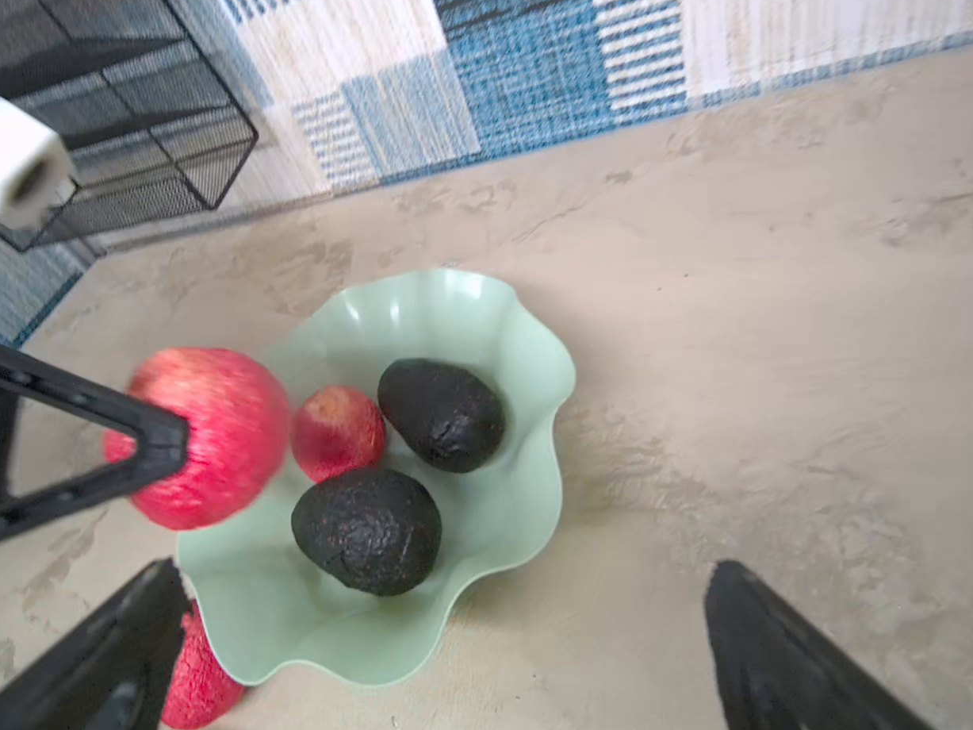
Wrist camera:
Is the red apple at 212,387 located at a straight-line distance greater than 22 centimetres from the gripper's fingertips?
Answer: nope
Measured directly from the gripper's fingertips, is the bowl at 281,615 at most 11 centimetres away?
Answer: nope
